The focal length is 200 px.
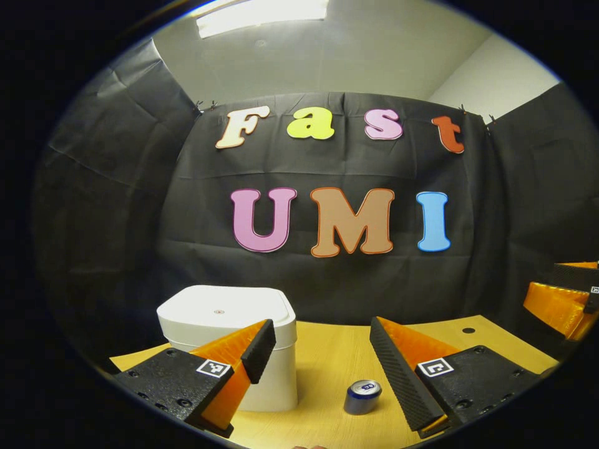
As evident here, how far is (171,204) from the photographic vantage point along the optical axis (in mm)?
845

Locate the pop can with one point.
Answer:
(362,398)

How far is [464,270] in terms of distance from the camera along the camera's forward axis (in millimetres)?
596

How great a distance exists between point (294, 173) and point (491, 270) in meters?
0.980

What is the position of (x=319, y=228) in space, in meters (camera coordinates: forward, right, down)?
(0.739, 0.076, 0.018)

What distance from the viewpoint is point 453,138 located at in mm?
684

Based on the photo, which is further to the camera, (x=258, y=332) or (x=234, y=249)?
(x=234, y=249)

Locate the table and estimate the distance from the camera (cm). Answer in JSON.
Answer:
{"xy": [324, 362], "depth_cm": 41.3}

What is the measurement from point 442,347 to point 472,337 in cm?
65.5

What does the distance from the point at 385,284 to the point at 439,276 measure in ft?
0.785

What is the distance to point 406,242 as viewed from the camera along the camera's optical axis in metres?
0.684

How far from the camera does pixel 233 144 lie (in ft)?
2.853

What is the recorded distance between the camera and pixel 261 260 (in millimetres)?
778

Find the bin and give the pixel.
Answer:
(273, 381)

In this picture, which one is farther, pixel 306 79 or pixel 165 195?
pixel 306 79

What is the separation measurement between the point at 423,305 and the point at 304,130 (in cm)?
102.9

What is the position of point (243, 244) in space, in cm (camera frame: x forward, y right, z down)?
(79.2, -23.6, 9.1)

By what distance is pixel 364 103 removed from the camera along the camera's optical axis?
80.8 cm

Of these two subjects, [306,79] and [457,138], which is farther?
[306,79]

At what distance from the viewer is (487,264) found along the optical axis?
0.529 metres
